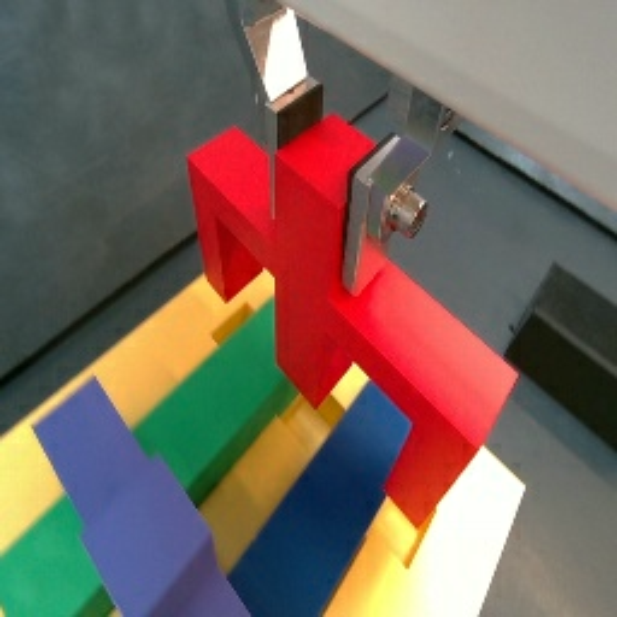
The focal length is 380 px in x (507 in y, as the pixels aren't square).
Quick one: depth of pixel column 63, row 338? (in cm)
30 centimetres.

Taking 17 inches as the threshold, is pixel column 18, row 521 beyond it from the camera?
nope

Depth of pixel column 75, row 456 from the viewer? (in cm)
16 centimetres.

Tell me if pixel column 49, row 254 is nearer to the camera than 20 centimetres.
nope

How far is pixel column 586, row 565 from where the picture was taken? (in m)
Around 0.26 metres.

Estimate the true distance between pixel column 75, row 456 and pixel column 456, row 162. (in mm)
About 490 millimetres apart.

